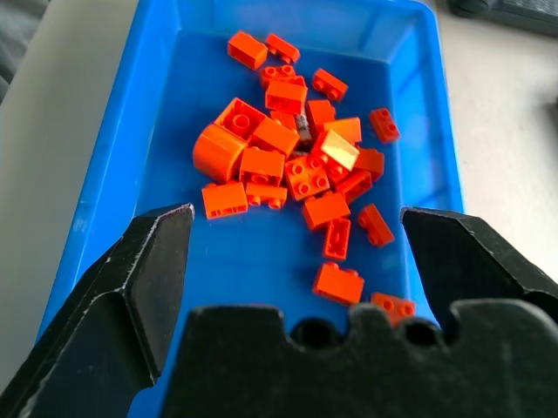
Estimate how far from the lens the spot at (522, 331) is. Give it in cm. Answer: Roughly 4.8 centimeters.
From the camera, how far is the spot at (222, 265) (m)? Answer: Roughly 0.227 meters.
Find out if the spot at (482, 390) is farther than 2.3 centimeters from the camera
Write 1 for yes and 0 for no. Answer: 1
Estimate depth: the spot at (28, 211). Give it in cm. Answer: Roughly 22.7 centimeters.
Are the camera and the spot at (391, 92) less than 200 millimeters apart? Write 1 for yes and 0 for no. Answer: 0
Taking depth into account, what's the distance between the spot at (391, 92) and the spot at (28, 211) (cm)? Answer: Roughly 29.9 centimeters.
